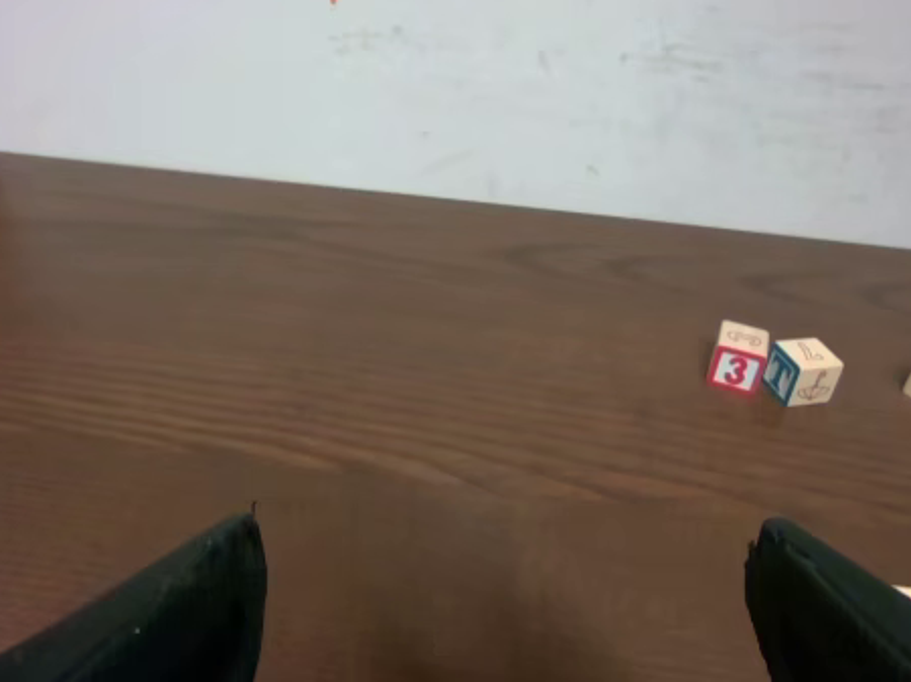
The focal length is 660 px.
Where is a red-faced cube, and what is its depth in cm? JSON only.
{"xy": [739, 355], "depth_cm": 38.5}
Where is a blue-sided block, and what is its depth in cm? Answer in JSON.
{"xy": [780, 371], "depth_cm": 38.7}
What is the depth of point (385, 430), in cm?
34.9
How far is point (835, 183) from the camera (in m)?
0.563
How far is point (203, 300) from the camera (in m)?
0.438
